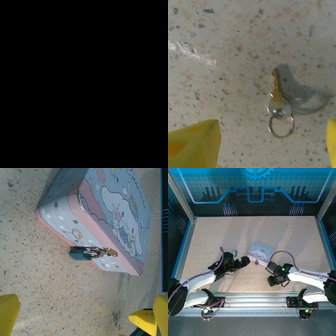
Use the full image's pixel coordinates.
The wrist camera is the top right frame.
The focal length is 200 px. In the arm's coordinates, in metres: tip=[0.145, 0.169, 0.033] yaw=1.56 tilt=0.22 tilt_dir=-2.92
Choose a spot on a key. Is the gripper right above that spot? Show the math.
Key: at (278, 97)
Going straight down, the gripper lands at: (274, 105)
Offset right in the picture ≈ 0.003 m
Offset up in the picture ≈ 0.005 m
Picture right, in the arm's axes = (cos(yaw), sin(yaw)) = (cos(1.56), sin(1.56)) = (0.011, 1.000)
Picture up, in the arm's axes = (-sin(yaw), cos(yaw)) = (-1.000, 0.011)
Move = offset right * picture right + offset up * picture up = 0.003 * (0.011, 1.000) + 0.005 * (-1.000, 0.011) = (-0.005, 0.003) m
Target = tip + move = (0.145, 0.169) + (-0.005, 0.003) = (0.140, 0.172) m
Length of the move = sqrt((-0.005)^2 + 0.003^2) = 0.006 m
Lined up (within 0.02 m)? 0.006 < 0.02, so yes
